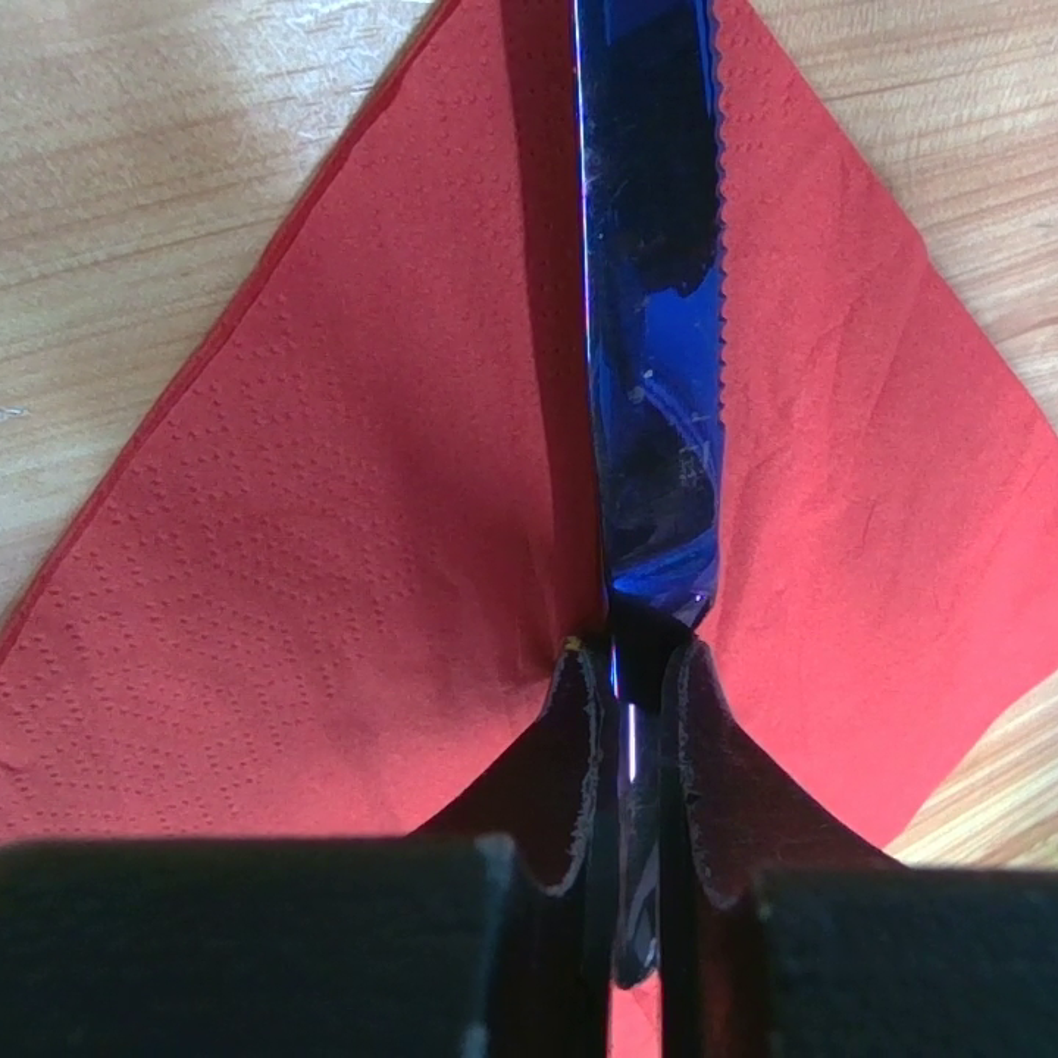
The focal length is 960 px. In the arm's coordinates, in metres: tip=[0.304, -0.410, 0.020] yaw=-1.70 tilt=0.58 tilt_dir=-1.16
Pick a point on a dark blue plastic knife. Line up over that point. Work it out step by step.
Dark blue plastic knife: at (648, 332)
Spot straight below the gripper: (623, 634)
Error right in the image ≈ -0.002 m
Error up in the image ≈ 0.056 m
Image right, in the arm's axes = (cos(yaw), sin(yaw)) = (cos(-1.70), sin(-1.70)) = (-0.129, -0.992)
Image up, in the arm's axes = (-sin(yaw), cos(yaw)) = (0.992, -0.129)
Move = error right × image right + error up × image up = -0.002 × (-0.129, -0.992) + 0.056 × (0.992, -0.129) = (0.056, -0.005) m
Target = tip + move = (0.304, -0.410) + (0.056, -0.005) = (0.360, -0.415) m
Distance to move = √(0.056² + (-0.005)²) = 0.056 m
Lined up before the move (within 0.02 m)? 0.056 ≥ 0.02, so no
